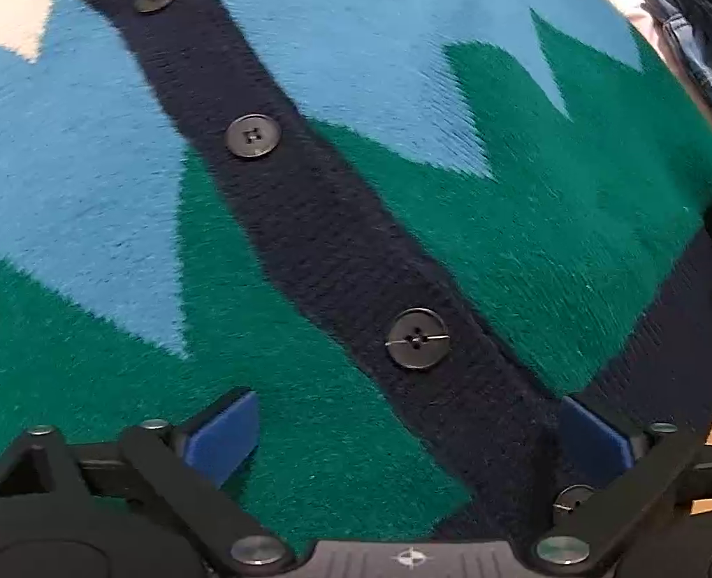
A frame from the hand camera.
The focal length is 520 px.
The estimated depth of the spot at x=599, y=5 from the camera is 26.2 centimetres.
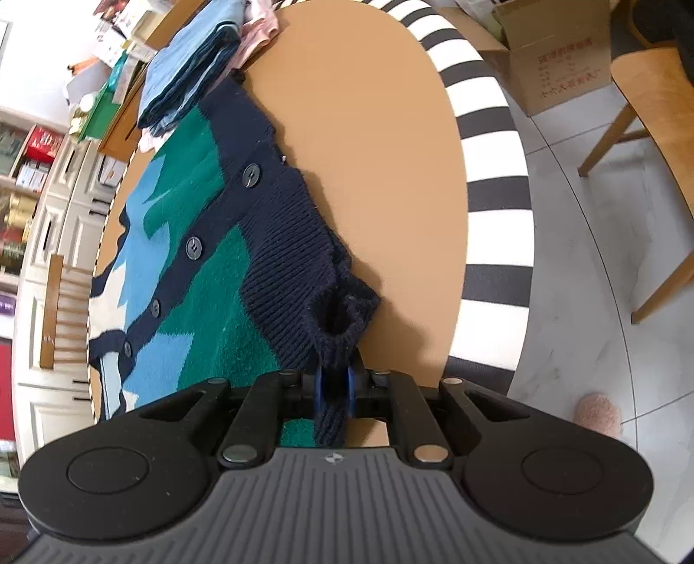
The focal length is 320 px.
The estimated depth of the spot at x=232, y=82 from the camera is 30.8 centimetres.
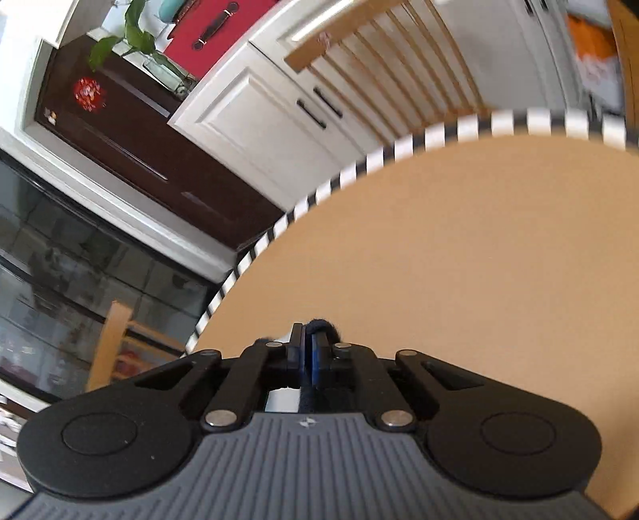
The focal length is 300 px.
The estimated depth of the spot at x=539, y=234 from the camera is 18.9 centimetres.
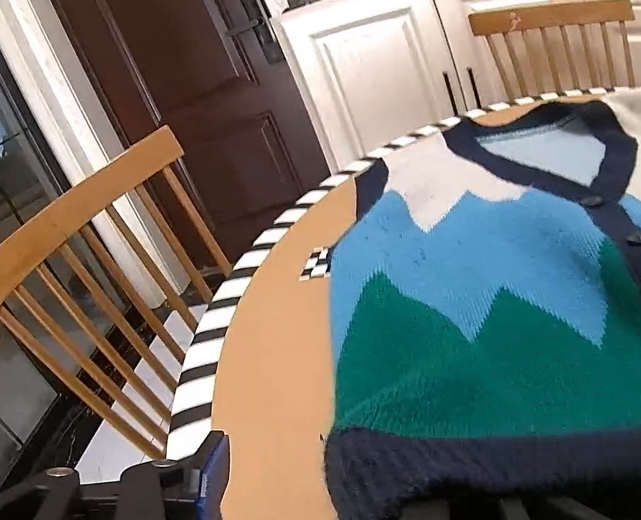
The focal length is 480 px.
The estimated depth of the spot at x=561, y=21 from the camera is 101.1 centimetres.
